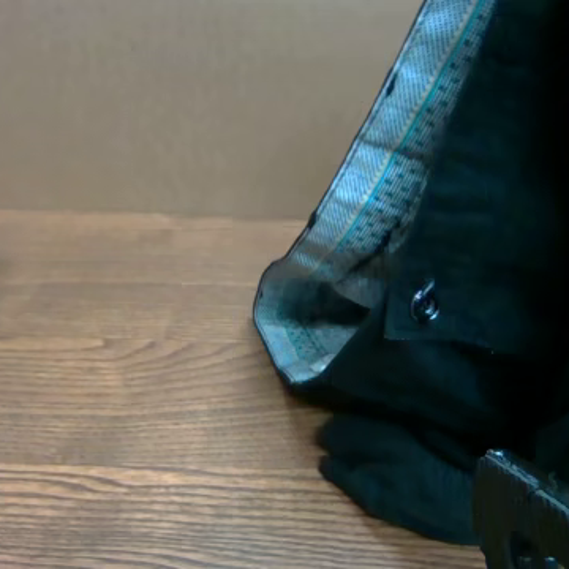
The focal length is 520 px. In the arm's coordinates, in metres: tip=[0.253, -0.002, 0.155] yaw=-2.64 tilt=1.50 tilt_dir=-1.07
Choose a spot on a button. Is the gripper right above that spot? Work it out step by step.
Button: pixel (424, 299)
Where the gripper would land: below the picture
Offset right in the picture ≈ 0.083 m
Offset up in the picture ≈ 0.121 m
Picture right, in the arm's axes = (cos(yaw), sin(yaw)) = (cos(-2.64), sin(-2.64)) = (-0.877, -0.481)
Picture up, in the arm's axes = (-sin(yaw), cos(yaw)) = (0.481, -0.877)
Move = offset right × picture right + offset up × picture up = 0.083 × (-0.877, -0.481) + 0.121 × (0.481, -0.877) = (-0.015, -0.146) m
Target = tip + move = (0.253, -0.002) + (-0.015, -0.146) = (0.238, -0.148) m
Length of the move = √((-0.015)² + (-0.146)²) = 0.147 m
Lined up (within 0.02 m)? 0.147 ≥ 0.02, so no
